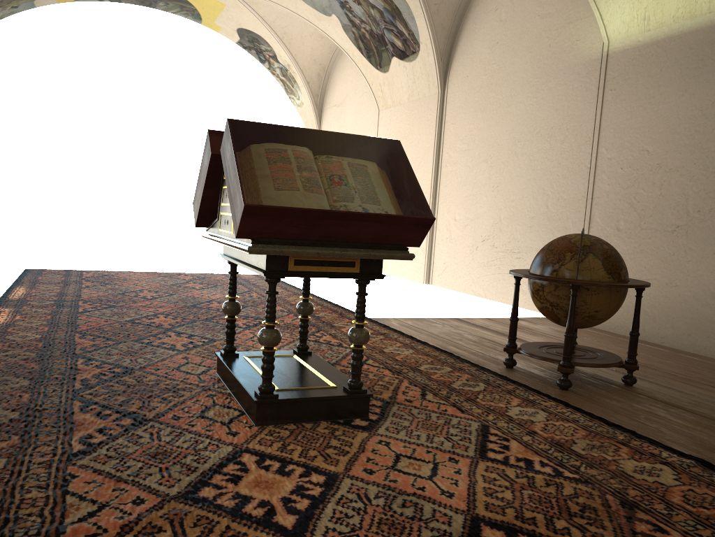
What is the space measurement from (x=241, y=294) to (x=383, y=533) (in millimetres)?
7522

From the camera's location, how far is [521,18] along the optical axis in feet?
36.4

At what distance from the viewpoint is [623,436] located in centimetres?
427

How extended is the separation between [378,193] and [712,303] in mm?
5519

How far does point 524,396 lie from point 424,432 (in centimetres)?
142

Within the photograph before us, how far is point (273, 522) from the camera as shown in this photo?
2762 mm

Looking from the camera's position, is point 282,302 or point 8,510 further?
point 282,302

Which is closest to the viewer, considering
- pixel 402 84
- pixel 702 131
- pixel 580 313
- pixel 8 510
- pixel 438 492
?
pixel 8 510

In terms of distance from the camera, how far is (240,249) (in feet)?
12.6

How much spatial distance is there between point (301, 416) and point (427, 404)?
1.09 meters

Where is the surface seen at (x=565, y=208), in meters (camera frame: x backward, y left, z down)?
(-9.97, -3.34, -1.16)

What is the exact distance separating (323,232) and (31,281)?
7803mm

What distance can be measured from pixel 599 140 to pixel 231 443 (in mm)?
7681

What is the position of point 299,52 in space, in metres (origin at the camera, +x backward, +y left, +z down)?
(-19.01, 1.77, -7.02)

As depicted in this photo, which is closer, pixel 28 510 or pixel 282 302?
pixel 28 510

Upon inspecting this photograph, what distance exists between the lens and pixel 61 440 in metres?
3.52

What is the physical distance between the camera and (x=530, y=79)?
10829mm

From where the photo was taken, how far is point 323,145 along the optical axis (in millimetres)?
4112

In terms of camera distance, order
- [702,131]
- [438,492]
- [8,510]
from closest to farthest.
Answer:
[8,510], [438,492], [702,131]

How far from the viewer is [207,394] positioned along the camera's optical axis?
456 cm

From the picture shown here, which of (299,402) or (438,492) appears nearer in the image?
(438,492)

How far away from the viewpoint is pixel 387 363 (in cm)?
592

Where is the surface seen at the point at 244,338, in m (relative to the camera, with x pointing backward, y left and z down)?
(-6.62, 1.21, 0.62)
